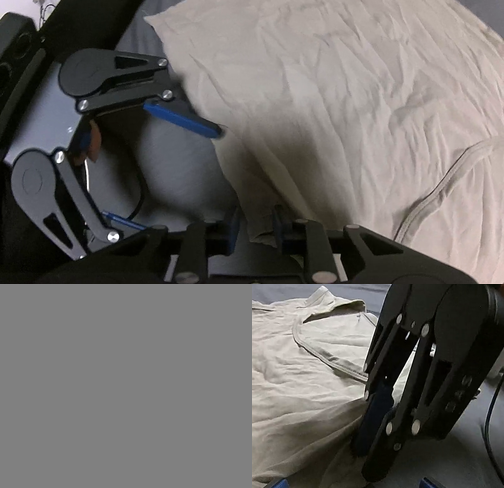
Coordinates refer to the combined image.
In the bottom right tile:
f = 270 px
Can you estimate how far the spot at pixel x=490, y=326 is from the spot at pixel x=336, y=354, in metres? Roughly 0.253m.
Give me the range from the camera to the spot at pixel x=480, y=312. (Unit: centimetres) Somewhere near 10.7cm.
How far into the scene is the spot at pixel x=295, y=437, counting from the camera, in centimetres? Its depth is about 21.6cm.
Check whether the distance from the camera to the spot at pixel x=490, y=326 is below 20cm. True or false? True.
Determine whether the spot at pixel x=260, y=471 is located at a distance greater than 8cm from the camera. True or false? True.
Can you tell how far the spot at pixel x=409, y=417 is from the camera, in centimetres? Its depth is about 14.8cm.
